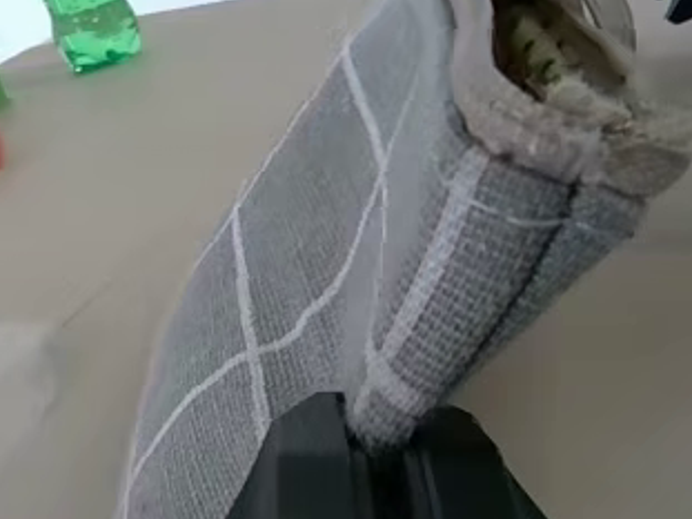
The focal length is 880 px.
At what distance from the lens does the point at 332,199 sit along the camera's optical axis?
128 millimetres

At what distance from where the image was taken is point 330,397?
0.270ft

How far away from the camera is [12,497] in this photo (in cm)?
20.3

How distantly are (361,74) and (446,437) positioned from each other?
7.0 cm

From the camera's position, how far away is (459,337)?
0.07 m

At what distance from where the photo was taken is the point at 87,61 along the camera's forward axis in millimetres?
673

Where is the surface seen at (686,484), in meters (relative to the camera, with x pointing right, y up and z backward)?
(0.062, -0.041, -0.160)

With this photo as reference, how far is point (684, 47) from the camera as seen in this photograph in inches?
14.59

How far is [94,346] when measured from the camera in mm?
264

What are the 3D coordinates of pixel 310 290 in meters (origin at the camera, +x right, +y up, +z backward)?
(-0.005, -0.005, -0.125)

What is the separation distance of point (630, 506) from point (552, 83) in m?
0.11

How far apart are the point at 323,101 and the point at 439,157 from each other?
7.4 centimetres

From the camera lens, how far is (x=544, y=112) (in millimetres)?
67

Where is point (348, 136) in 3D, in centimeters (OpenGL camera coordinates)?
(0.0, 1.8, -13.0)

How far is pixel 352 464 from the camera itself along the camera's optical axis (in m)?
0.07
